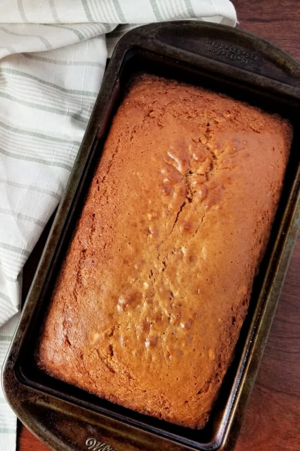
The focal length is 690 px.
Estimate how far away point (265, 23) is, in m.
0.53
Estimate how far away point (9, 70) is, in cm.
51.0
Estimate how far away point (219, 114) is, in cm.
48.1
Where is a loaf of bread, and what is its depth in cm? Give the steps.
Pixel: (167, 250)
Edge pixels: (121, 404), (215, 93)
Size in the image = sqrt((215 - 121)**2 + (404 - 93)**2) = 325 px
True size ~ 22.0 cm
Distance from the camera = focal length * true size / size in the image = 690 * 22.0 / 325 = 46.7 cm
